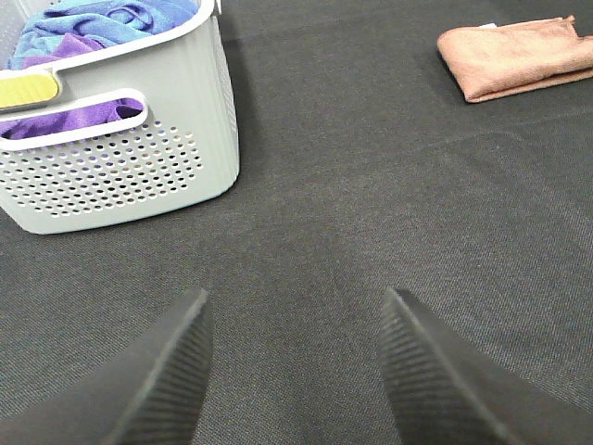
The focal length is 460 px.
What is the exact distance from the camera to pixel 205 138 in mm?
411

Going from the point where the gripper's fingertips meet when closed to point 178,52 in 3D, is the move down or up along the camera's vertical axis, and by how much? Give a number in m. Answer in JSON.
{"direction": "up", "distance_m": 0.143}

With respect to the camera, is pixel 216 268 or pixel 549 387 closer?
pixel 549 387

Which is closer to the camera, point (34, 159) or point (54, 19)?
point (34, 159)

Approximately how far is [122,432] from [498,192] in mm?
456

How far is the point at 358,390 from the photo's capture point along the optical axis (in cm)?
34.6

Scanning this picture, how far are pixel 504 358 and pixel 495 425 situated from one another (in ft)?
1.09

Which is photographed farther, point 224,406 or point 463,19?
point 463,19

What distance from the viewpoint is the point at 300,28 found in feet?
2.25

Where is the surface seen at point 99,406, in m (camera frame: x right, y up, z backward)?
(-0.029, -0.030, -0.068)

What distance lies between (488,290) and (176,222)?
0.30 meters

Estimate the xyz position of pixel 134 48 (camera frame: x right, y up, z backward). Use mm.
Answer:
(-111, 107, -320)

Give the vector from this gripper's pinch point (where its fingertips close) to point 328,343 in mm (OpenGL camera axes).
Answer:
(27, -83, -251)

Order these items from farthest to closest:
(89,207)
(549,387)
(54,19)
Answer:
(54,19) → (89,207) → (549,387)

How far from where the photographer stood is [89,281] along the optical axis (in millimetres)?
429

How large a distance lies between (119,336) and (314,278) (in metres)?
0.17

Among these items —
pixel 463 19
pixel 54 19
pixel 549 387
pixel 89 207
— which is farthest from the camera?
pixel 463 19

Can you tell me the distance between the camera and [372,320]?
381 mm

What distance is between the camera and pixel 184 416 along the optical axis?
0.314 feet

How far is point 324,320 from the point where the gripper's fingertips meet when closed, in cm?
27.3

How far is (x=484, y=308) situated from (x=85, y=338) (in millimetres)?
335

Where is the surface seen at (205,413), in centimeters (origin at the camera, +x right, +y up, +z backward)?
(-6.7, -15.8, -34.5)

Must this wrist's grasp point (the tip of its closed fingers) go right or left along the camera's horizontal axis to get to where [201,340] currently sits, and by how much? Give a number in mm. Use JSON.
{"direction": "left", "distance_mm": 22}

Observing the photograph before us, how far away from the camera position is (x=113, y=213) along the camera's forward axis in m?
0.45

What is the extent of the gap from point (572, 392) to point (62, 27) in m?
0.59

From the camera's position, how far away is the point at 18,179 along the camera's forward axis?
389 millimetres

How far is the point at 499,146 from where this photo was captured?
495 mm
